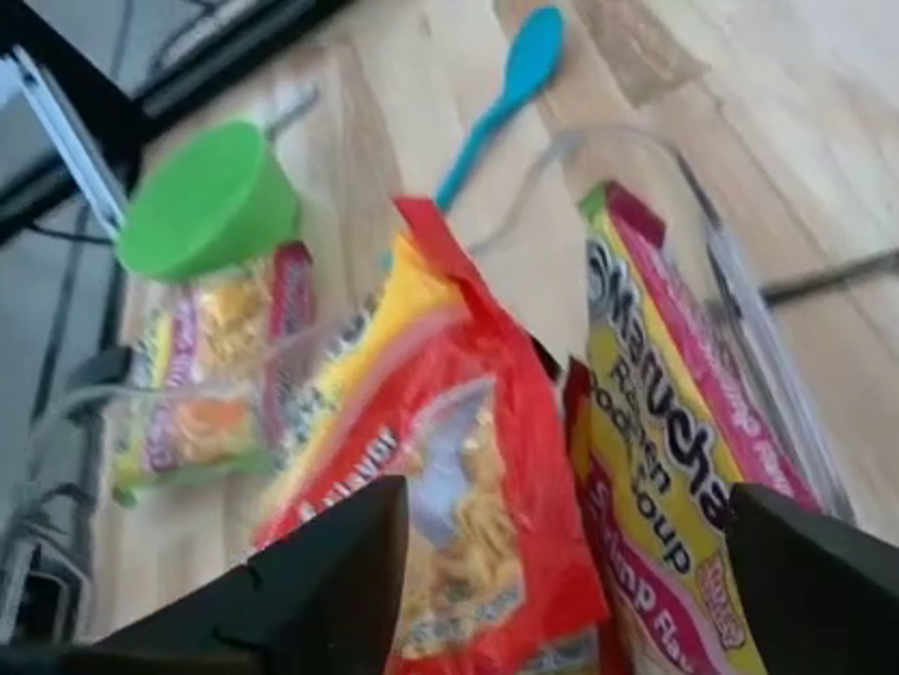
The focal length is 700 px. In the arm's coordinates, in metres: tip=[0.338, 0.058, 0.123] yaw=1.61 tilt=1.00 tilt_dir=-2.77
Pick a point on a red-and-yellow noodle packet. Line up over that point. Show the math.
Red-and-yellow noodle packet: at (461, 495)
Spot straight below the gripper: (679, 604)
Gap right in the image ~ -0.028 m
Gap up in the image ~ 0.013 m
Image right, in the arm's axes = (cos(yaw), sin(yaw)) = (cos(1.61), sin(1.61)) = (-0.039, 0.999)
Image up, in the arm's axes = (-sin(yaw), cos(yaw)) = (-0.999, -0.039)
Move = gap right * image right + gap up * image up = -0.028 * (-0.039, 0.999) + 0.013 * (-0.999, -0.039) = (-0.012, -0.028) m
Goal = tip + move = (0.338, 0.058) + (-0.012, -0.028) = (0.326, 0.030) m
Length of the move = sqrt((-0.012)**2 + (-0.028)**2) = 0.030 m
Already lined up (within 0.02 m)? 0.030 >= 0.02, so no
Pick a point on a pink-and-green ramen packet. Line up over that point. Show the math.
Pink-and-green ramen packet: at (665, 516)
Spot straight below the gripper: (679, 604)
Gap right in the image ~ 0.001 m
Gap up in the image ~ 0.020 m
Image right, in the arm's axes = (cos(yaw), sin(yaw)) = (cos(1.61), sin(1.61)) = (-0.039, 0.999)
Image up, in the arm's axes = (-sin(yaw), cos(yaw)) = (-0.999, -0.039)
Move = gap right * image right + gap up * image up = 0.001 * (-0.039, 0.999) + 0.020 * (-0.999, -0.039) = (-0.020, 0.000) m
Goal = tip + move = (0.338, 0.058) + (-0.020, 0.000) = (0.318, 0.058) m
Length of the move = sqrt((-0.020)**2 + 0.000**2) = 0.02000 m
Already lined up (within 0.02 m)? 0.02000 >= 0.02, so no
